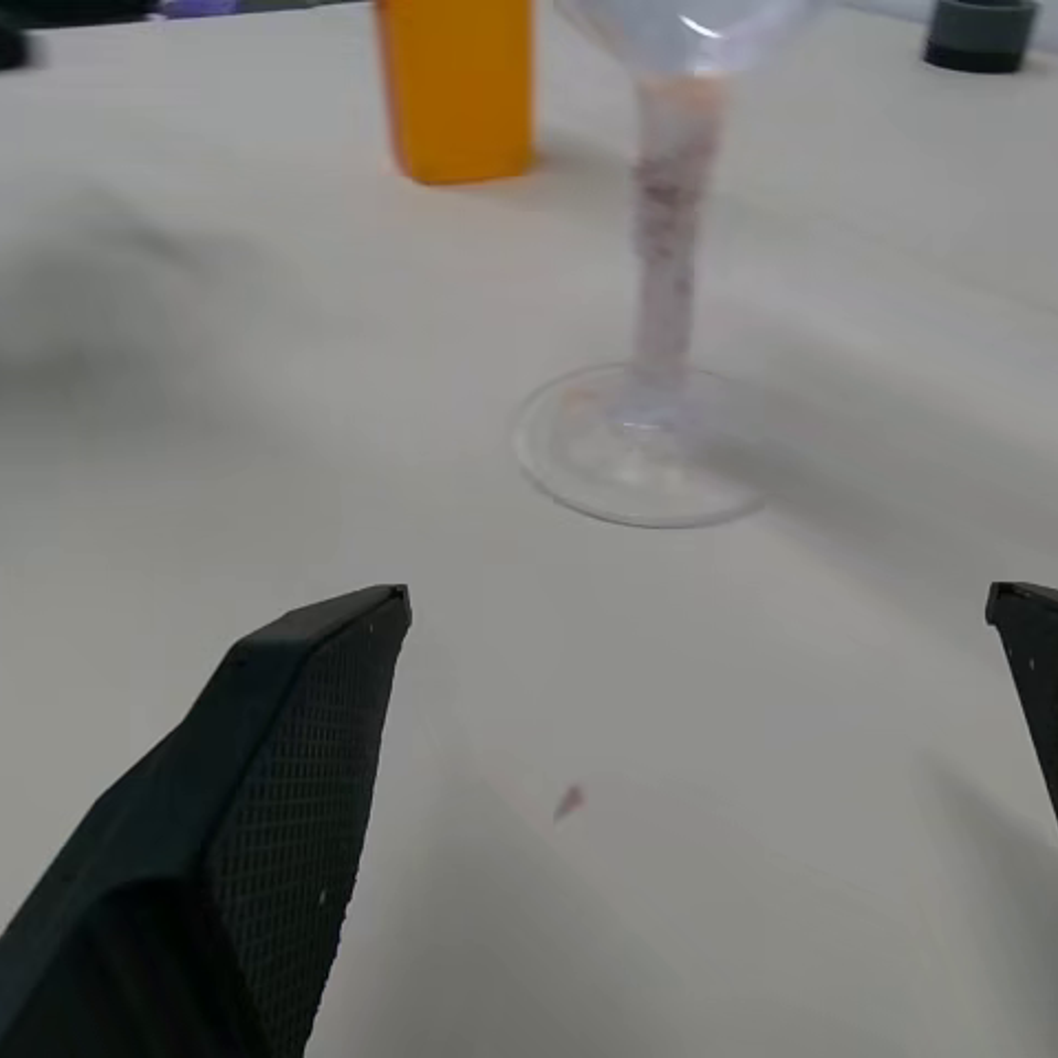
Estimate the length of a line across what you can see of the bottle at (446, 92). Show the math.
True span ≈ 5.7 cm
Opposite edges: (386, 92), (532, 92)
Apparent span = 532 - 386 = 146 px
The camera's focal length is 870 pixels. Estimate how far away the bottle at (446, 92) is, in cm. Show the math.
Depth = focal length · true span / apparent span = 870 · 5.7 / 146 = 34.0 cm
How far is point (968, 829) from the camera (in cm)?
12.2
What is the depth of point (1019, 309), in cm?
27.6
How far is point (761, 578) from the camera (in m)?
0.174
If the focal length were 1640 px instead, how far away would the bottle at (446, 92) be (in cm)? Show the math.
Depth = focal length · true span / apparent span = 1640 · 5.7 / 146 = 64.0 cm
